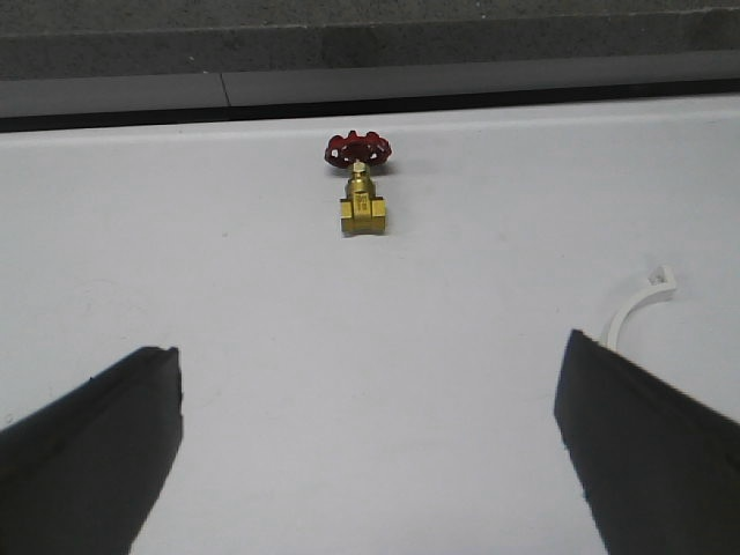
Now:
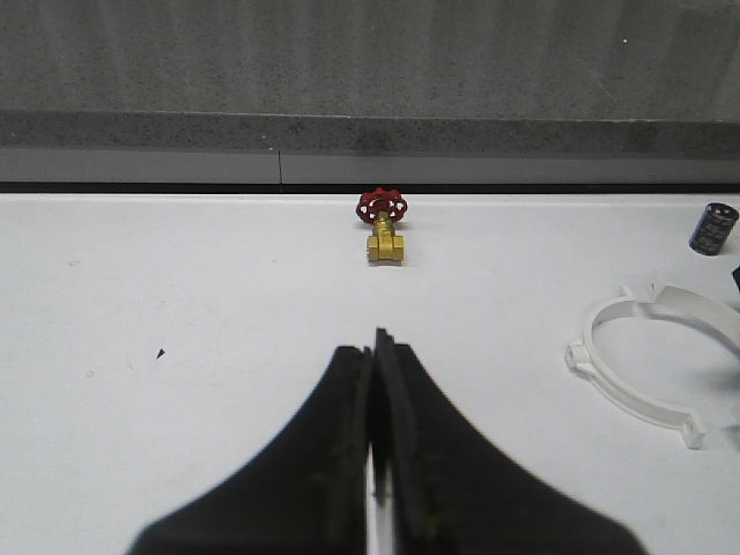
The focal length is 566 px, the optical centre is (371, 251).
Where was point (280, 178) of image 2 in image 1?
[227, 101]
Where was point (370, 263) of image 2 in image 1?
[344, 233]
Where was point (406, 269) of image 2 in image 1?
[390, 240]
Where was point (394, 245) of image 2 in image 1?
[373, 213]
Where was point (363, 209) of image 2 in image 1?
[334, 154]
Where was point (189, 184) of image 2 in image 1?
[110, 115]
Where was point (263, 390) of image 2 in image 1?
[212, 437]
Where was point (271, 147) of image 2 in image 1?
[204, 70]
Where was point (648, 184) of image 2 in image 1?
[713, 82]
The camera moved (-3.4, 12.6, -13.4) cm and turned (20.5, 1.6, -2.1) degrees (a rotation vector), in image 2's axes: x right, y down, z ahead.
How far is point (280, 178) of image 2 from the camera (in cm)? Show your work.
Same point in image 1: (227, 101)
Lens distortion: small
With the camera's turn undone = (227, 101) rotated by (-20.5, -1.6, 2.1) degrees = (216, 301)
Parallax in y = 301 - 178 = 123 px
Pixels from centre = 301 - 251 = 50 px
Depth = (focal length * move down - pixels from centre * move ahead) / parallax = (566 * 12.6 - 50 * (-13.4)) / 123 = (7131.6 - (-670)) / 123 = 7801.6 / 123 = 63.4 cm
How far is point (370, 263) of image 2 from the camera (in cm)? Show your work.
Same point in image 1: (344, 233)
Lens distortion: small
With the camera's turn undone = (344, 233) rotated by (-20.5, -1.6, 2.1) degrees = (323, 441)
Parallax in y = 441 - 263 = 178 px
Pixels from centre = 441 - 251 = 190 px
Depth = (focal length * move down - pixels from centre * move ahead) / parallax = (566 * 12.6 - 190 * (-13.4)) / 178 = (7131.6 - (-2546)) / 178 = 9677.6 / 178 = 54.4 cm
